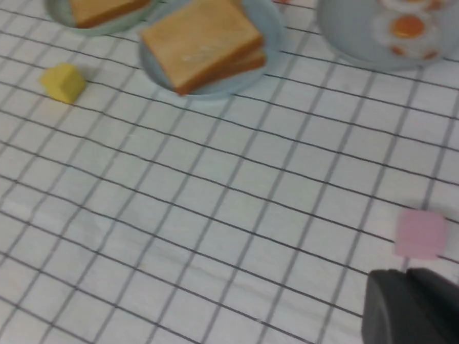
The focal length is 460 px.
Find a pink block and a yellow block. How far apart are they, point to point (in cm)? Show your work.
Pink block: pixel (422, 224), depth ≈ 40.8 cm
Yellow block: pixel (63, 81), depth ≈ 57.9 cm
Difference in the image plane ≈ 40.6 cm
Depth difference = 57.9 - 40.8 = 17.1 cm
Straight-line distance = √(difference in the image plane² + depth difference²) = √(40.6² + 17.1²) = 44.1 cm
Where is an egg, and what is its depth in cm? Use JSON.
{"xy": [406, 32], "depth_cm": 55.2}
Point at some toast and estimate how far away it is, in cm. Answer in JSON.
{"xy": [203, 36], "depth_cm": 55.4}
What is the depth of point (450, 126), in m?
0.492
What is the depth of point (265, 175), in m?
0.503
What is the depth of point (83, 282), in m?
0.480
